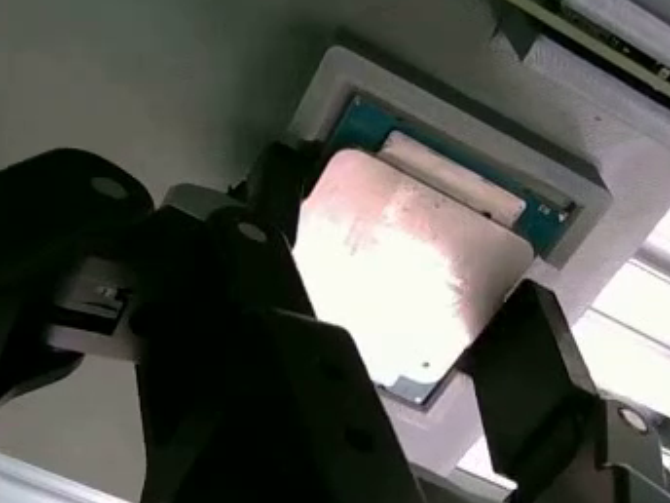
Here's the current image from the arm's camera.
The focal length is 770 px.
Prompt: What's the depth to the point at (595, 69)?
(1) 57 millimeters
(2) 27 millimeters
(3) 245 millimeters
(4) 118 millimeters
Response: 4

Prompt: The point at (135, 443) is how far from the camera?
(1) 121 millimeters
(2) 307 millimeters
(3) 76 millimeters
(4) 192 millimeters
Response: 4

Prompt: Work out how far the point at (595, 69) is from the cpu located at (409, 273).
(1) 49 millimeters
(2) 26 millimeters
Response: 1

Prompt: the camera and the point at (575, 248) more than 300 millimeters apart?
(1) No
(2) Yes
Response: 1

